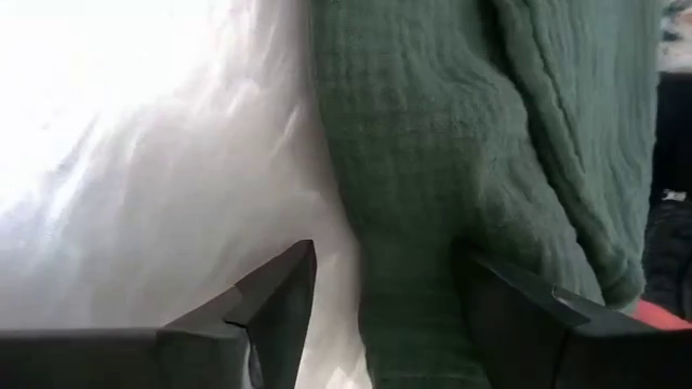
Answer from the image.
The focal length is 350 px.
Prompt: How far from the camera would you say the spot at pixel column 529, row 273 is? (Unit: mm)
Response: 81 mm

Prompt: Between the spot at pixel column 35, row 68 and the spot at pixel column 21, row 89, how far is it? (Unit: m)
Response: 0.005 m

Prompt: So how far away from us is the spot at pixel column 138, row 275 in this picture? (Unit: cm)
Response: 8.5 cm

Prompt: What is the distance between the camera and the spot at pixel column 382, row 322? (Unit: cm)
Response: 11.3 cm

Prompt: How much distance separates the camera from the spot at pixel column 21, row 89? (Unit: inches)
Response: 2.8 in

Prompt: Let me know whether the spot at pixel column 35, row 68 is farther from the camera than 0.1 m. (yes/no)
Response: no

